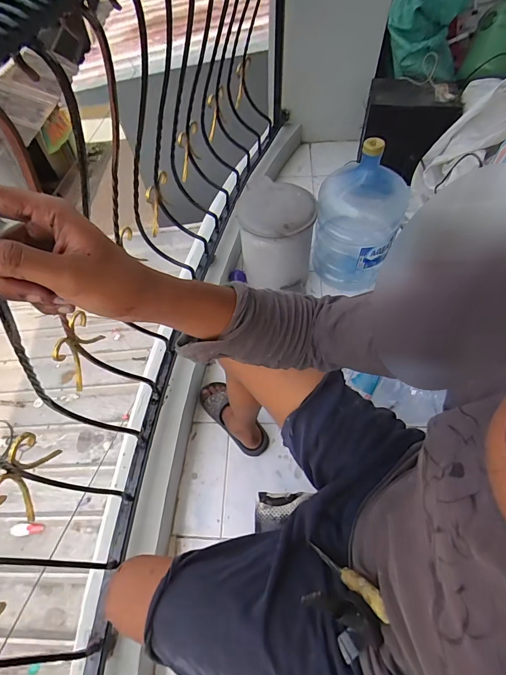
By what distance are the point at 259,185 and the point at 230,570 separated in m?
1.014

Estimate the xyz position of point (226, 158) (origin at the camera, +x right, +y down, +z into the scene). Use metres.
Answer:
(-0.115, -0.782, 1.558)

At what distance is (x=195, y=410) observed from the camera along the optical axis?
3.606ft

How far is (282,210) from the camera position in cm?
110.0

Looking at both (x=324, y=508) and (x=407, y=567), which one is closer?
(x=407, y=567)

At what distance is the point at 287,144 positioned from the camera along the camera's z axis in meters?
1.701

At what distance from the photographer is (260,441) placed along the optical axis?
101.5 cm

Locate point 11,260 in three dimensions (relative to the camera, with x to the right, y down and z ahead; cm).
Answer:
(-13.9, -4.4, 20.5)

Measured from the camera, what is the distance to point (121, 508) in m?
0.804

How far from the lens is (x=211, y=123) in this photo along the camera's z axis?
4.507 ft

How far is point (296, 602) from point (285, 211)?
0.965 m

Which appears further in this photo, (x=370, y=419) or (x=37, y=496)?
(x=37, y=496)

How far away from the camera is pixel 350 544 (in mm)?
491

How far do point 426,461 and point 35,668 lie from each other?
82.56 inches

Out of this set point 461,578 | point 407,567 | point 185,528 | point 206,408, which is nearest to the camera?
point 461,578

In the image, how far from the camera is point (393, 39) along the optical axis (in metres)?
1.479

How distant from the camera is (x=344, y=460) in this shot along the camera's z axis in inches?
21.52

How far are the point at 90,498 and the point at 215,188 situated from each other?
1732 mm

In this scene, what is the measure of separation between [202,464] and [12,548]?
1.575m

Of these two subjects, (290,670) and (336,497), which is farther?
(336,497)

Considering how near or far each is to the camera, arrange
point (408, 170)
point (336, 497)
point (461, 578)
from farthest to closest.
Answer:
point (408, 170)
point (336, 497)
point (461, 578)

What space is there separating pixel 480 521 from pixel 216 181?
1.334 meters

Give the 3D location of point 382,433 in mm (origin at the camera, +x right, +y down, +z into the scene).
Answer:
(202, 150, 573)
